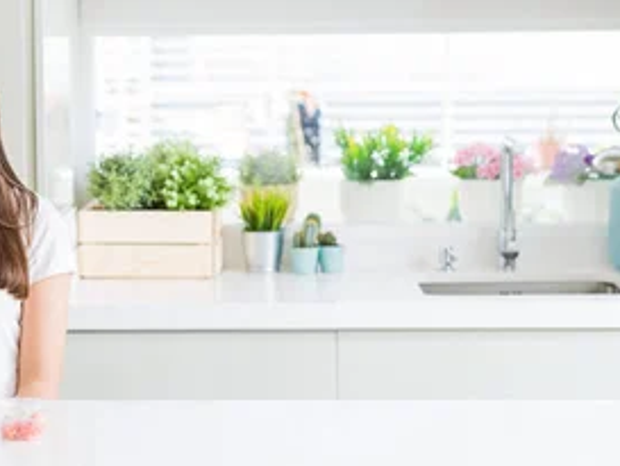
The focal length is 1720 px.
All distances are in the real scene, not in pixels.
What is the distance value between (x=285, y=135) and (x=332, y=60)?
0.22 metres

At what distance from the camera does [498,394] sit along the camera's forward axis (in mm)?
3607

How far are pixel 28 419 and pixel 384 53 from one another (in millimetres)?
2339

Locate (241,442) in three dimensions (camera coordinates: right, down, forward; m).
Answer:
(-0.09, 0.27, 2.23)

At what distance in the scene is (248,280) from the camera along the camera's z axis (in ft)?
13.1

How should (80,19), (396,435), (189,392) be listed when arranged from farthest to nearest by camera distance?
(80,19), (189,392), (396,435)

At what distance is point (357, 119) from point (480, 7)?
411 mm

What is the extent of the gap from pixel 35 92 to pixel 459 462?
1.79 meters

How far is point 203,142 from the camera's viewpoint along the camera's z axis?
14.5ft

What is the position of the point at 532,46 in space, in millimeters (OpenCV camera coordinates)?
(557, -468, 4393)

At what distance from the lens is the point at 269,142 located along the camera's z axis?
4409 mm

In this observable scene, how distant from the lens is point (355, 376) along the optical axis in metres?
3.59

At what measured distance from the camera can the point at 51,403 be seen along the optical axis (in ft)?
8.12

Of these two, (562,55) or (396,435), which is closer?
(396,435)

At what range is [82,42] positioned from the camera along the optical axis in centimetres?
433

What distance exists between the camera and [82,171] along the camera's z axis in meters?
4.33

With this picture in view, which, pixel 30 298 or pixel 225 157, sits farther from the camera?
pixel 225 157

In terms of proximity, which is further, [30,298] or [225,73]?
[225,73]

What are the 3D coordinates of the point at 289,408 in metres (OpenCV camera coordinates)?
(-0.03, 0.25, 2.46)

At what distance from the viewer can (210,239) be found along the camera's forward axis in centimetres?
394

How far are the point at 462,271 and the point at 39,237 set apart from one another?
1.77 metres

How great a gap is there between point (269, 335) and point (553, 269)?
1.03m

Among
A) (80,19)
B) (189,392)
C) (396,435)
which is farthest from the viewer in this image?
(80,19)
